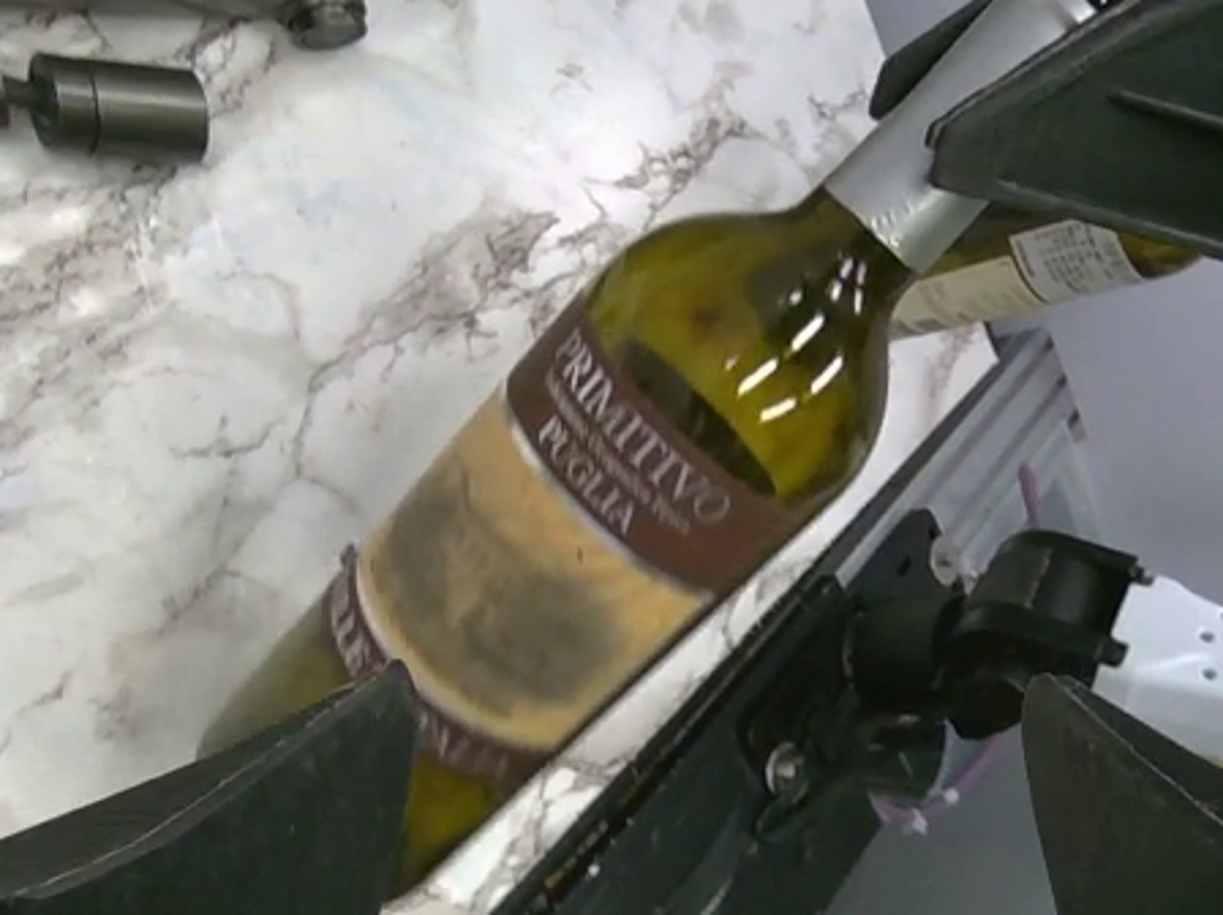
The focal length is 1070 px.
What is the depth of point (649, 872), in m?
0.463
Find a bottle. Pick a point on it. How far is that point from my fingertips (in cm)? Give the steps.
Where the fingertips would meet: pixel (717, 699), depth ≈ 14.9 cm
Bottle: pixel (693, 407), depth ≈ 21.5 cm
Ahead = object depth - fingertip depth = 21.5 - 14.9 = 6.6 cm
Right of the fingertips ≈ -0.8 cm
Down from the fingertips ≈ -5.0 cm
Straight-line distance = √(ahead² + right² + down²) = √(6.6² + (-0.8)² + (-5.0)²) = 8.3 cm
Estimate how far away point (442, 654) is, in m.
0.236
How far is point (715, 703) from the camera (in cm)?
49.8
